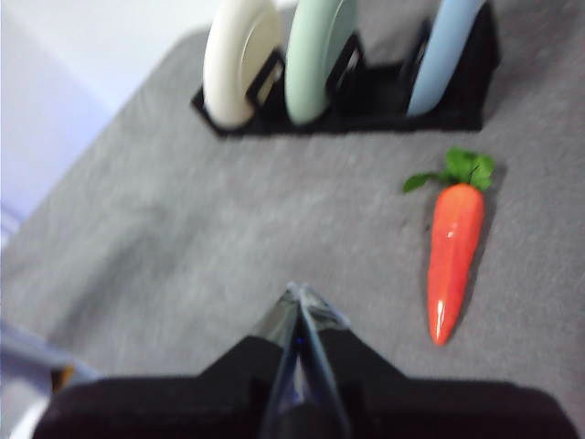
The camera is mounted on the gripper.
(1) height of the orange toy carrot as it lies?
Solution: 3.8cm
